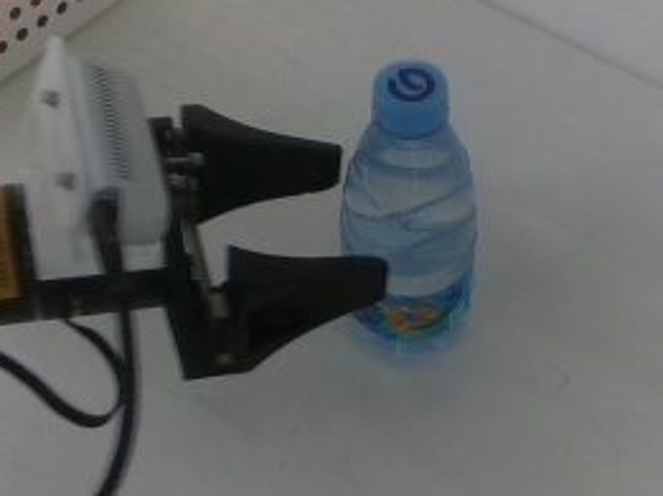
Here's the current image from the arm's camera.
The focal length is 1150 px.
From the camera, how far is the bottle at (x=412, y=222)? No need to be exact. Estimated at 50 centimetres.
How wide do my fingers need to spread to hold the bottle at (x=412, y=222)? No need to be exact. 6 centimetres, roughly.
